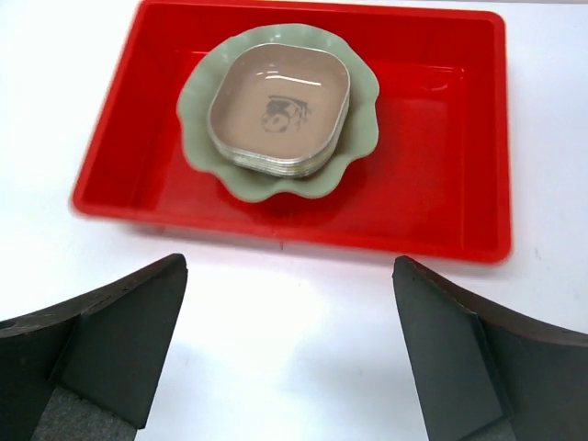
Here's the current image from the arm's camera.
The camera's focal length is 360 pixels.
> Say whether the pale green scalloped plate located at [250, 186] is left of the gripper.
yes
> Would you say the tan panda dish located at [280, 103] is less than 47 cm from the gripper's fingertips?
yes
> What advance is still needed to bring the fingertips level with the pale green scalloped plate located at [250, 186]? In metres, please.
0.194 m
